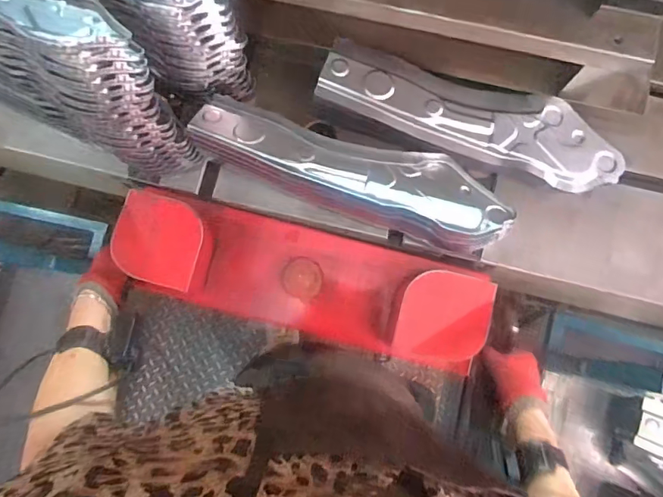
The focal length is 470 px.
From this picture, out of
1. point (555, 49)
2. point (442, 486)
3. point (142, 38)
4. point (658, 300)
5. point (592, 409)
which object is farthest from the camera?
point (592, 409)

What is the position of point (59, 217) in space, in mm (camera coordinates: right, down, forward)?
(-680, -78, 1174)

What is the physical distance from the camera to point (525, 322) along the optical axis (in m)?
1.12

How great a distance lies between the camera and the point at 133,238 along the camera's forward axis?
65.7 centimetres

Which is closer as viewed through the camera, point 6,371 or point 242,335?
point 242,335

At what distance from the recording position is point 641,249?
688 millimetres

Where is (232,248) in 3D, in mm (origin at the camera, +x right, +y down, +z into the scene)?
(-151, 1, 719)

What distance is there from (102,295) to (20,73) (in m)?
0.28

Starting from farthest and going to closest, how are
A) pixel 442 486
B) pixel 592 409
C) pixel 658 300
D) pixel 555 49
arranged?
pixel 592 409 → pixel 658 300 → pixel 555 49 → pixel 442 486

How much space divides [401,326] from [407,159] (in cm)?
22.2

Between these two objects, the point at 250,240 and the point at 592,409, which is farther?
the point at 592,409

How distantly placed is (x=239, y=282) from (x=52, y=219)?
0.71 m

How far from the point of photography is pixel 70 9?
0.54m

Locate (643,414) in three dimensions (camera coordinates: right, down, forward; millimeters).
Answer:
(625, 333, 953)

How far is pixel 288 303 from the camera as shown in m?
0.69

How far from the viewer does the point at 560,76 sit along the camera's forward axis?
2.280ft

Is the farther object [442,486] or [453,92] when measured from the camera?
[453,92]

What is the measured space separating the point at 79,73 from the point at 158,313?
0.933ft

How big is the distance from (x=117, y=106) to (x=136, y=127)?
5.2 cm

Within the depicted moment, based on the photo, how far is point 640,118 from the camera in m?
0.70

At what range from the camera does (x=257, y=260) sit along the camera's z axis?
2.358 ft

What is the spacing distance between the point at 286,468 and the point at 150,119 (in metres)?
0.47

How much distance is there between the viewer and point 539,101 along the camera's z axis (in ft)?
2.25
